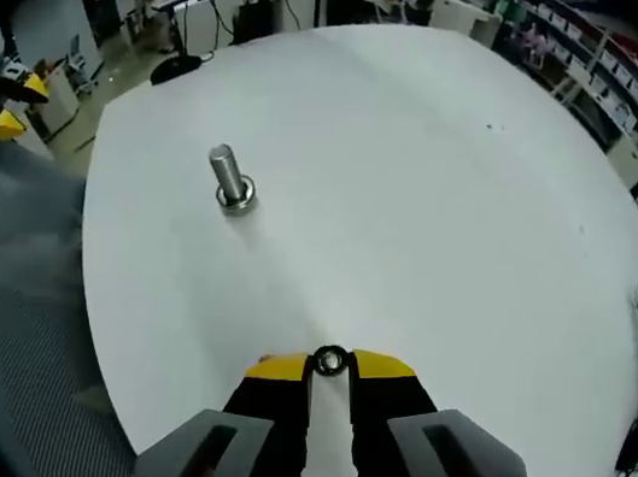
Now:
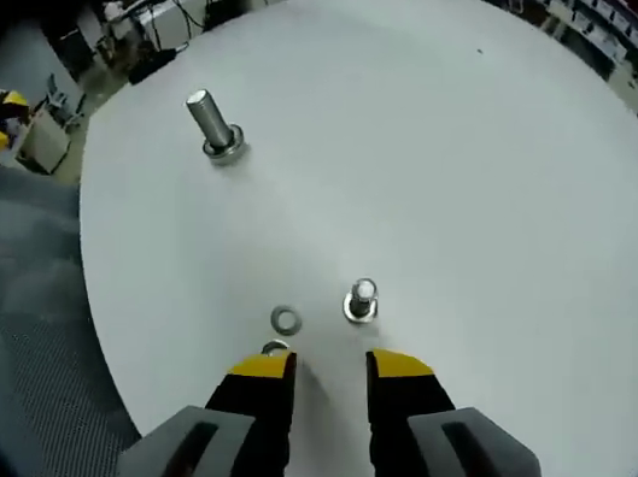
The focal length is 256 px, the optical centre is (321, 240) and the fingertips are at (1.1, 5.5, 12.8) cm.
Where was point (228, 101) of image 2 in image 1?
[243, 136]
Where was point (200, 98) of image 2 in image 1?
[223, 156]
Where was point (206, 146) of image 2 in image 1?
[219, 193]
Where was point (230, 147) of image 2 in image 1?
[242, 201]
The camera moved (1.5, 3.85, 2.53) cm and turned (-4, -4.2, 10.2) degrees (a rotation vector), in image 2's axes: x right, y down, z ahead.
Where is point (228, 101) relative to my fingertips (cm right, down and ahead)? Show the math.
Same point in image 1: (243, 136)
Lens distortion: too large to triangulate
Depth by eye ≈ 23.9 cm
Right of the camera ≈ -10.3 cm
Down from the camera ≈ -15.4 cm
Offset = (right, down, depth) - fingertips = (-10.3, -15.4, 23.9) - (1.1, 5.5, 12.8) = (-11.4, -20.9, 11.1) cm
Between the fingers? no
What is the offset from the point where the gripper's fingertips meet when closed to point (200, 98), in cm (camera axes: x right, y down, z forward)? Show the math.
Same point in image 1: (223, 156)
Lens distortion: too large to triangulate
Depth by eye ≈ 14.2 cm
Right of the camera ≈ -8.3 cm
Down from the camera ≈ -9.8 cm
Offset = (right, down, depth) - fingertips = (-8.3, -9.8, 14.2) - (1.1, 5.5, 12.8) = (-9.4, -15.3, 1.4) cm
Between the fingers? no
